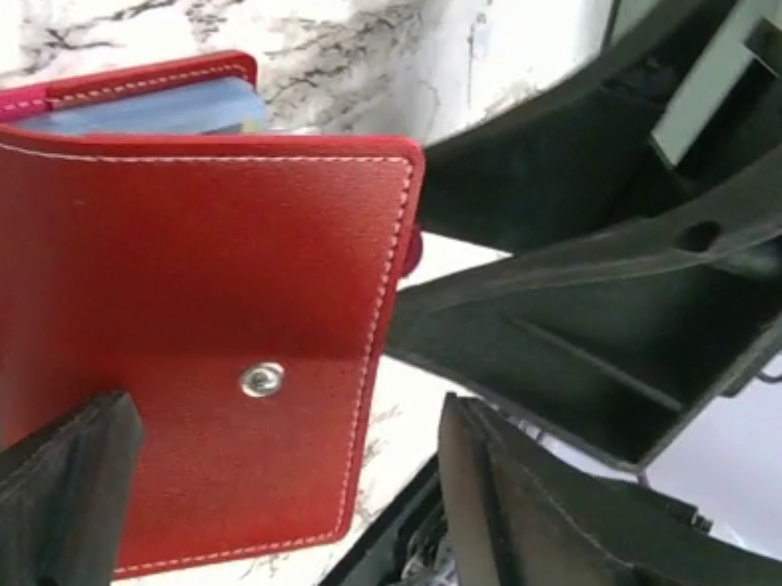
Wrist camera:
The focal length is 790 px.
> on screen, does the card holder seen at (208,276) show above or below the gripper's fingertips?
Above.
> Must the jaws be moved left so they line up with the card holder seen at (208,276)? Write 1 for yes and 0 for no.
1
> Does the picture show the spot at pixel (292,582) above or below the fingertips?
Below.
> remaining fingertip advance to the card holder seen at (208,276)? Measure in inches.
0.6in.
